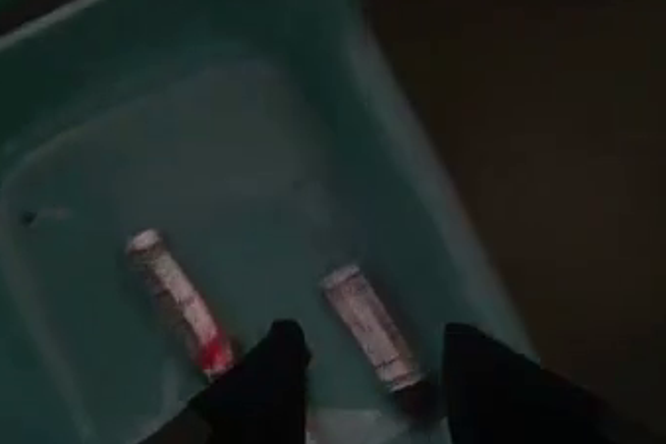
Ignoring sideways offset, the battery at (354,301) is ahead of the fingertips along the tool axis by 1.5 inches.
